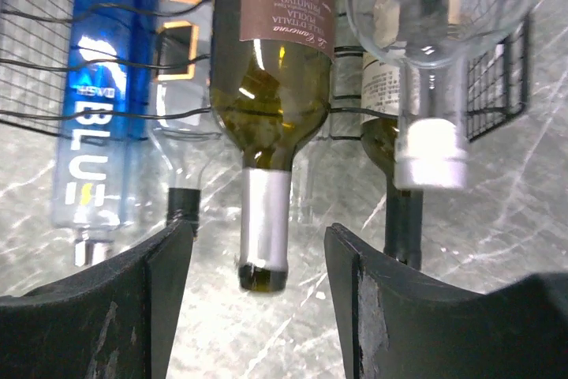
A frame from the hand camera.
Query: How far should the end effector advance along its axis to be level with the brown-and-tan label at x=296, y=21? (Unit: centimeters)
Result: 9.4 centimeters in the pointing direction.
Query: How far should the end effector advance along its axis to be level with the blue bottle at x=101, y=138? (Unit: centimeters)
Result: 14.8 centimeters in the pointing direction.
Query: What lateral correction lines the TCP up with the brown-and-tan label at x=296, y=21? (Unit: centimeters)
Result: I'd say 1.8 centimeters right.
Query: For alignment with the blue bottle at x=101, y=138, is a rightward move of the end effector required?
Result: no
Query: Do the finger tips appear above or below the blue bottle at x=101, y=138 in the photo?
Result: The finger tips appear below the blue bottle at x=101, y=138 in the photo.
